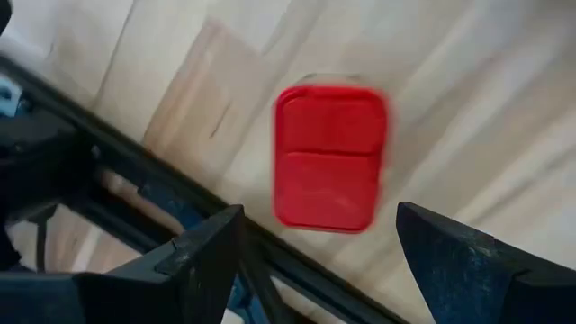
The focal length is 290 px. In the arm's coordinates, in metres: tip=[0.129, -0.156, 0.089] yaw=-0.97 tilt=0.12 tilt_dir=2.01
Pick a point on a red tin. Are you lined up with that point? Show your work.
Red tin: at (328, 157)
Where the gripper would land: (318, 186)
Gap right in the picture: about 0.004 m
Gap up in the picture: about 0.014 m
Picture right, in the arm's axes = (cos(yaw), sin(yaw)) = (cos(-0.97), sin(-0.97)) = (0.565, -0.825)
Picture up, in the arm's axes = (-sin(yaw), cos(yaw)) = (0.825, 0.565)
Move = gap right * picture right + gap up * picture up = 0.004 * (0.565, -0.825) + 0.014 * (0.825, 0.565) = (0.014, 0.005) m
New position = tip + move = (0.129, -0.156) + (0.014, 0.005) = (0.143, -0.151) m
Distance to move = sqrt(0.014^2 + 0.005^2) = 0.015 m
Lined up (within 0.02 m)? 0.015 < 0.02, so yes
